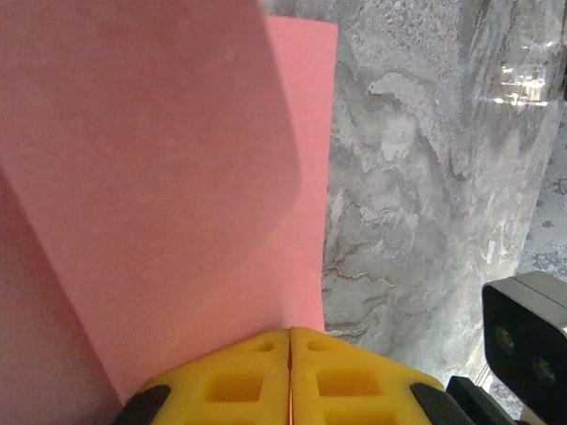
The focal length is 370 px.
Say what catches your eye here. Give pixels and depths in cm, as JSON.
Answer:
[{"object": "paper", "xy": [167, 172], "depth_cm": 5.5}]

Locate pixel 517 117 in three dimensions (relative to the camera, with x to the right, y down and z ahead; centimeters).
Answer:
(16.1, -6.5, 25.0)

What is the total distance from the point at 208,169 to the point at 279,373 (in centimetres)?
3.9

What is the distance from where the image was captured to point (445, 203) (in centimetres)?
17.5

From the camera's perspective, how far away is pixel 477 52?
15.6cm

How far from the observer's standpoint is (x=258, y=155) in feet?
0.228

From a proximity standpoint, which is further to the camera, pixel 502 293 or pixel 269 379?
pixel 502 293

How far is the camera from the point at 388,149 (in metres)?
0.115

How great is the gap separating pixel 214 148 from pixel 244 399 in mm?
47

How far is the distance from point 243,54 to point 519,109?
0.848ft

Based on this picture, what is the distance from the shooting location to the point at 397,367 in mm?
69

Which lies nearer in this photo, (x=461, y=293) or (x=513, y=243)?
(x=461, y=293)

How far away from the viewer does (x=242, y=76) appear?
6.2cm

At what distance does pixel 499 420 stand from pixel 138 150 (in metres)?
0.175

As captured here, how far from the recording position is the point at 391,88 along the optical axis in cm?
10.7

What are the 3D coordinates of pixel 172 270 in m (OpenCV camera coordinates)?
(-0.018, 0.010, 0.060)

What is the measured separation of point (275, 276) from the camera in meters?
0.083
